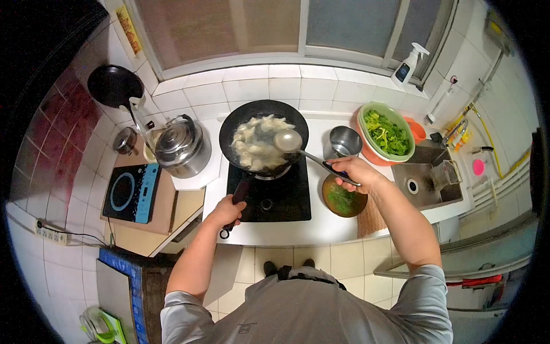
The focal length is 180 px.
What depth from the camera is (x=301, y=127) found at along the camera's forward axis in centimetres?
62.2

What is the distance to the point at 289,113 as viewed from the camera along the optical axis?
66.5 cm

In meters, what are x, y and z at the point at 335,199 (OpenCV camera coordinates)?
(0.231, 0.102, 0.638)

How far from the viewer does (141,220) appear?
58.7cm

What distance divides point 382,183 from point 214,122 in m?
0.77

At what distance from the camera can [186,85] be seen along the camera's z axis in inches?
26.35

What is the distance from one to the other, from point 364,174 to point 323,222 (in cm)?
36.4

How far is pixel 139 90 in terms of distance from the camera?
59.7 cm

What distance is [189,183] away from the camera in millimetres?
720

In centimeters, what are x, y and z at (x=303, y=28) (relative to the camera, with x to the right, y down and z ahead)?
(11.6, -57.1, 52.3)

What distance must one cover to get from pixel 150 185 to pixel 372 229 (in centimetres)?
97.8

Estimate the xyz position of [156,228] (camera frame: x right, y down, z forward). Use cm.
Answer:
(-49.6, 23.6, 60.2)

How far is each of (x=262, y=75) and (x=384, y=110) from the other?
0.61 metres

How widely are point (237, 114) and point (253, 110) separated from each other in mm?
75

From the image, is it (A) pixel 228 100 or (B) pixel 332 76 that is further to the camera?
(A) pixel 228 100

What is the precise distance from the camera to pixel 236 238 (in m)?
0.61

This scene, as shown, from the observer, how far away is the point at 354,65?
26.24 inches

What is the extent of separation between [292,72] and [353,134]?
0.35 metres

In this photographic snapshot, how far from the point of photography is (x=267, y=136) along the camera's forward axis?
0.67 metres
